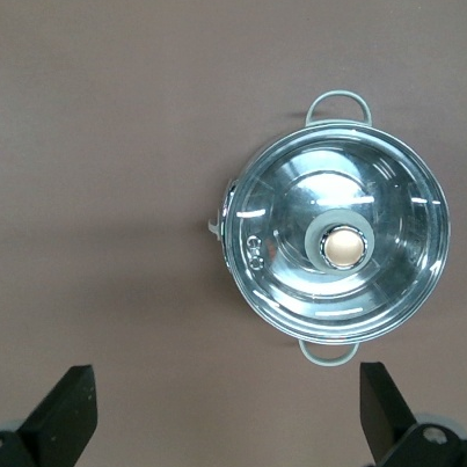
Where is the steel pot @ (330, 226) left-right relative to the gripper fingers, and how far?
A) right by 84 millimeters
B) left by 84 millimeters
-> A
how far ahead of the gripper tips is the steel pot @ (330, 226) along its axis
A) 61 millimeters
B) 29 millimeters
C) 271 millimeters
D) 128 millimeters
-> C
